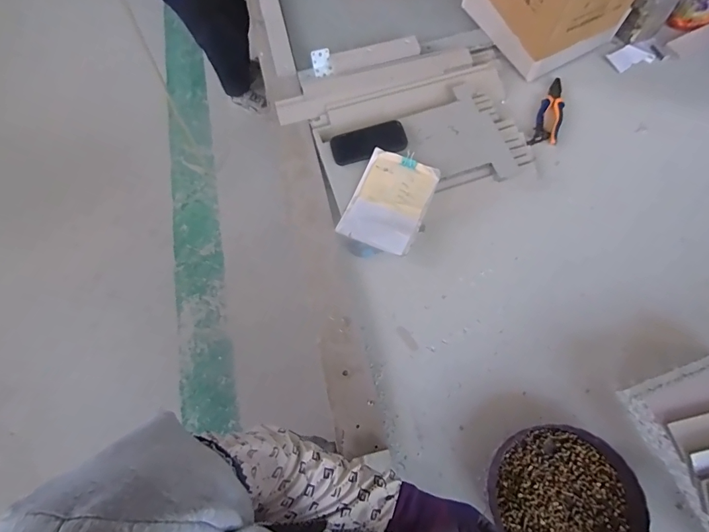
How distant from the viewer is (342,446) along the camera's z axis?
0.70 metres

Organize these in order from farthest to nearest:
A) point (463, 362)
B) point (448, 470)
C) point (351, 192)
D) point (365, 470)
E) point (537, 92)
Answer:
point (537, 92)
point (351, 192)
point (463, 362)
point (448, 470)
point (365, 470)

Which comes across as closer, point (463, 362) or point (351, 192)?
point (463, 362)

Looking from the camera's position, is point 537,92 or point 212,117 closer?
point 537,92

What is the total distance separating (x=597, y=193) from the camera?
0.89 metres

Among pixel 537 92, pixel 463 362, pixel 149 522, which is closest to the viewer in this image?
pixel 149 522

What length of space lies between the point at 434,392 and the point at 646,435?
34.1 centimetres

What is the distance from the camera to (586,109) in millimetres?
978

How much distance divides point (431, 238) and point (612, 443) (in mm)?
477

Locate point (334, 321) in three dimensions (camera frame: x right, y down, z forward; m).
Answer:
(-0.038, 0.108, 0.774)

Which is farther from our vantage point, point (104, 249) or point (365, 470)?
point (104, 249)

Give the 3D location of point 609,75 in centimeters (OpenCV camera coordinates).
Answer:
(64.0, -47.7, 100.6)

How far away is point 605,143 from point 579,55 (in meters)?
0.26

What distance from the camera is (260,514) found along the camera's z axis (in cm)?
44.1

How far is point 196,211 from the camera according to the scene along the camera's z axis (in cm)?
187.3

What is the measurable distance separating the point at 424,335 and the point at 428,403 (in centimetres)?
12.8

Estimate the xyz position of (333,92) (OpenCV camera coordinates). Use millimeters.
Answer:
(-53, -437, 1013)

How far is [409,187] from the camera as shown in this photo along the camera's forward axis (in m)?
0.88

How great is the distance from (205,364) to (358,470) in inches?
48.88

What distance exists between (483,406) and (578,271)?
334 mm

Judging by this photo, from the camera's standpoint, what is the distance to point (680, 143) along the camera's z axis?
918mm

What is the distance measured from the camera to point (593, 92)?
0.99m

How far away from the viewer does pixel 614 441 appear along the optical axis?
0.67m
